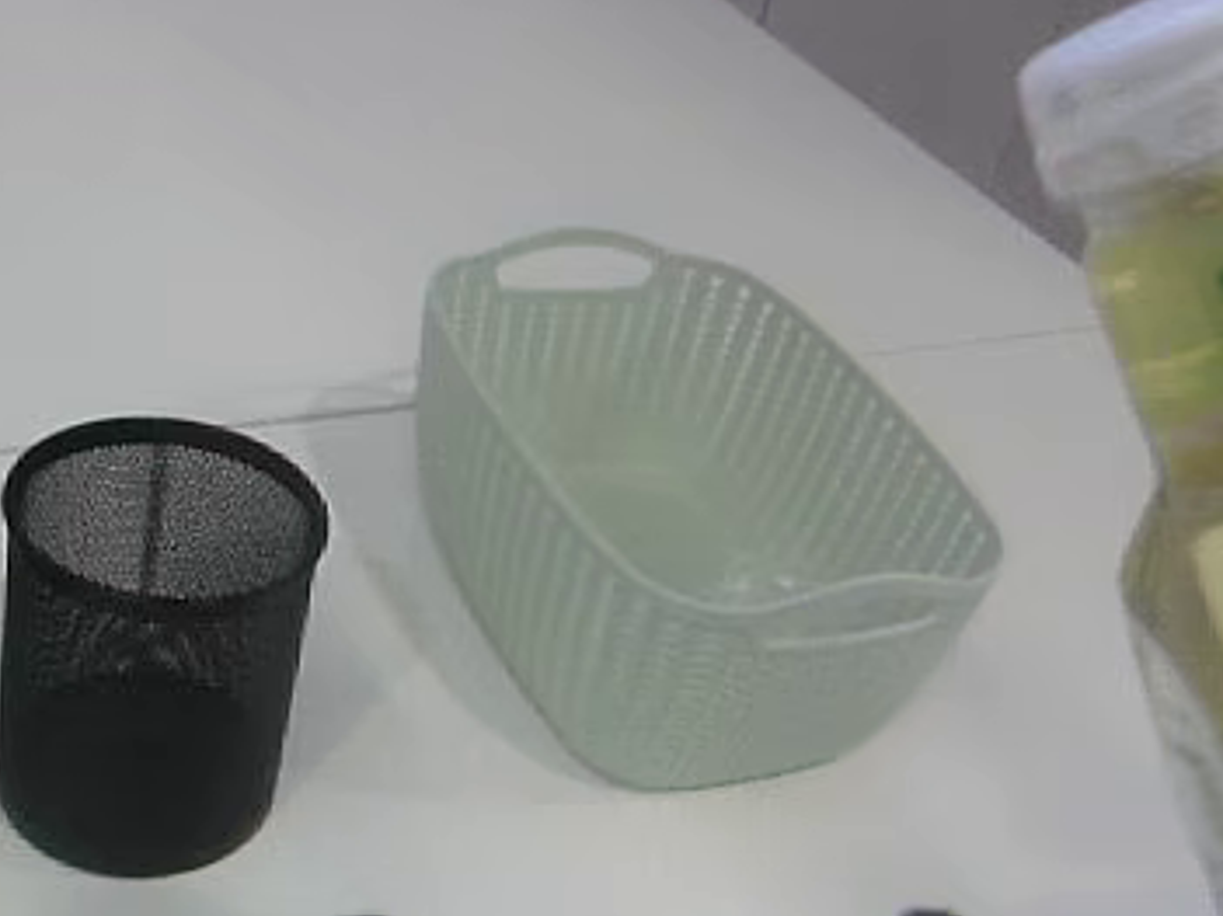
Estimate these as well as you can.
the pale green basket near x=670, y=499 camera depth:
69 cm.
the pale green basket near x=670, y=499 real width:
22 cm.
